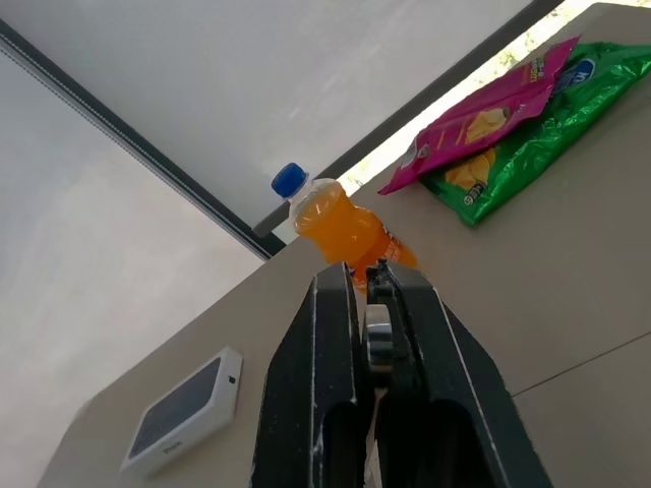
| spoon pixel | No spoon in this image. |
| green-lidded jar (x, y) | Can't see any green-lidded jar. |
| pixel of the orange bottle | [340, 230] |
